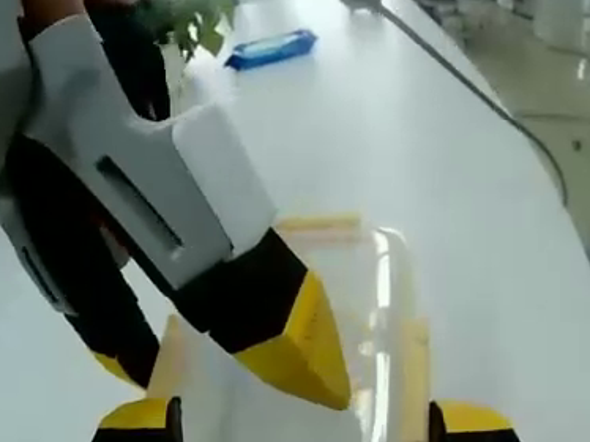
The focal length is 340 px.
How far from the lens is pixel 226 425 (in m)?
0.174

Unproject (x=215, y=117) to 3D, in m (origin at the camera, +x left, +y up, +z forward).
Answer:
(0.016, 0.021, 0.066)

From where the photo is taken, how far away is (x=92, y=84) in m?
0.052

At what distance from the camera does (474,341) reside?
0.174 metres

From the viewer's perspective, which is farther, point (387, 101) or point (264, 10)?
point (264, 10)

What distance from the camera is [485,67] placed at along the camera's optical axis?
208.3 centimetres

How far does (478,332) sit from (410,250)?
0.258ft

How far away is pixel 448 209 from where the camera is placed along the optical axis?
9.87 inches

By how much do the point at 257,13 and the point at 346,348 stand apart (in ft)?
4.152

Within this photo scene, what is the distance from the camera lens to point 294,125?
1.288 feet

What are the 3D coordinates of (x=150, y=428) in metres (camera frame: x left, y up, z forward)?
(0.040, -0.055, 0.072)

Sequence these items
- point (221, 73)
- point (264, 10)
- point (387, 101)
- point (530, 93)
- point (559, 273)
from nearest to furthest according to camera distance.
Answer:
point (559, 273)
point (387, 101)
point (221, 73)
point (264, 10)
point (530, 93)

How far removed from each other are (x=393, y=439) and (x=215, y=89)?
57.9 cm

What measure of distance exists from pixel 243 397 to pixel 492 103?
414mm

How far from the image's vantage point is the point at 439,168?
0.287 meters

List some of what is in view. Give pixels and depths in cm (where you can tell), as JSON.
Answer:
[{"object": "blue packet", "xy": [272, 49], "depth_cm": 57.8}, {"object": "cable", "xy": [450, 65]}, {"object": "potted plant", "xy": [190, 18], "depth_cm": 50.8}, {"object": "white desk", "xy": [418, 136], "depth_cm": 32.7}]

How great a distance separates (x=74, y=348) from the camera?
0.238 metres

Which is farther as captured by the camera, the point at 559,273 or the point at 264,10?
the point at 264,10
